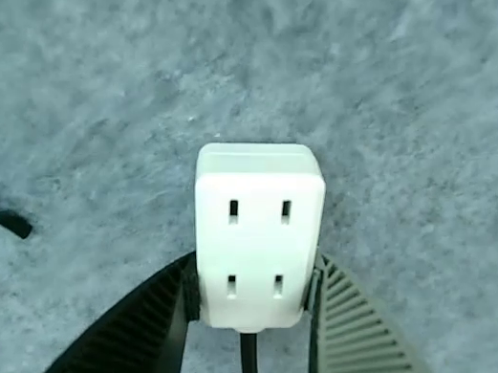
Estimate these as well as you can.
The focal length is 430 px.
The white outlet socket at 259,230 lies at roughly 11 cm from the camera.
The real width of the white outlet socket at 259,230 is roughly 3 cm.
